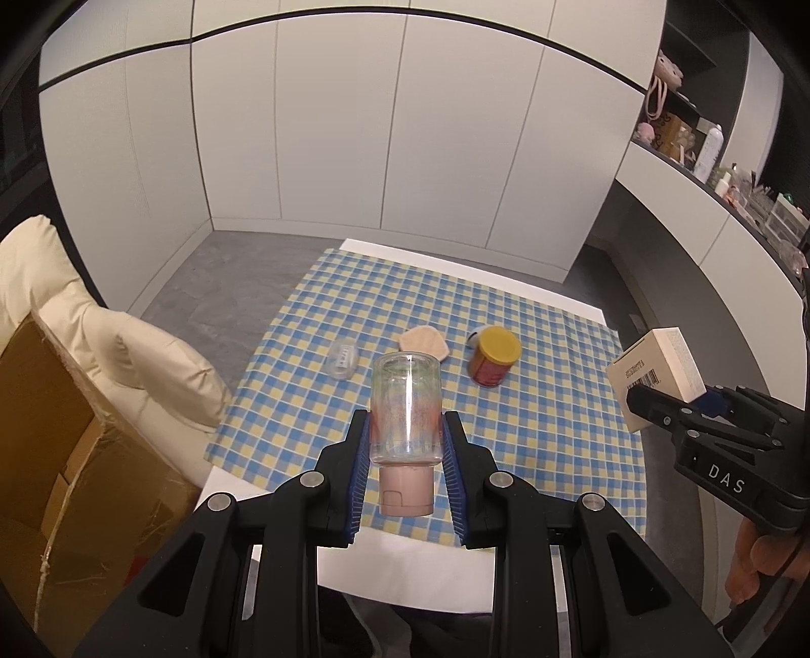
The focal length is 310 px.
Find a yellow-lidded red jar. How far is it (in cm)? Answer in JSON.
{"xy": [496, 353], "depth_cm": 35.9}
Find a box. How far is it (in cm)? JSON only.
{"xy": [659, 359], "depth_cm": 13.7}
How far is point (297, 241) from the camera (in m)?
1.310
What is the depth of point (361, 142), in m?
0.991
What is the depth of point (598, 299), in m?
1.350
